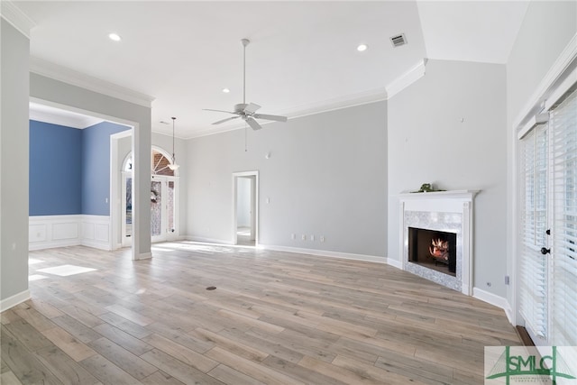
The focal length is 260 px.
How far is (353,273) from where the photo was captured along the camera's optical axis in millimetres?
4508

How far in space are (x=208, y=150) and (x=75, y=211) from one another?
402 centimetres

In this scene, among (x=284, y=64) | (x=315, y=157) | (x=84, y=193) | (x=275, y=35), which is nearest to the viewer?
(x=275, y=35)

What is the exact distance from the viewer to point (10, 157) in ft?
9.86

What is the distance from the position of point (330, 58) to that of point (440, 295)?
147 inches

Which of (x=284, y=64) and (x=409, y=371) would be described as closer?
(x=409, y=371)

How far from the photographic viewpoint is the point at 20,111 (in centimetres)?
312

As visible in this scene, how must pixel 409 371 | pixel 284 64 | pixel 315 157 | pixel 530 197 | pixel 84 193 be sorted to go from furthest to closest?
1. pixel 84 193
2. pixel 315 157
3. pixel 284 64
4. pixel 530 197
5. pixel 409 371

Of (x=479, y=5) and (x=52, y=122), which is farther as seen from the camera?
(x=52, y=122)

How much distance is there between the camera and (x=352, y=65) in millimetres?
4258

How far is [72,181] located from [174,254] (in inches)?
156

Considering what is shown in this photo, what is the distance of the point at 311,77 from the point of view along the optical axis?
15.4 ft

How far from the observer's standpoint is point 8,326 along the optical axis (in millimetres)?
2557

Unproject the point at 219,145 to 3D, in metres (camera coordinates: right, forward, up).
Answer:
(-2.10, 7.98, 1.43)

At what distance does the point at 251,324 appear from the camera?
2654 mm

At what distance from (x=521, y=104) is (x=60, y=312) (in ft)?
17.1

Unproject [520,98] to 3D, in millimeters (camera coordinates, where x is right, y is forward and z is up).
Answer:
(2207, 2492, 891)

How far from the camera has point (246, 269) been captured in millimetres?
4855

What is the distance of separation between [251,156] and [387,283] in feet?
15.7

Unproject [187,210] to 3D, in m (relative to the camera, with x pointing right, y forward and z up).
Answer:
(-3.39, 8.76, -0.60)

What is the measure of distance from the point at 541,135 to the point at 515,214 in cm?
88

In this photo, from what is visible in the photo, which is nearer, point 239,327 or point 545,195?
point 545,195

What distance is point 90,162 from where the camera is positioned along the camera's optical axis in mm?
7242
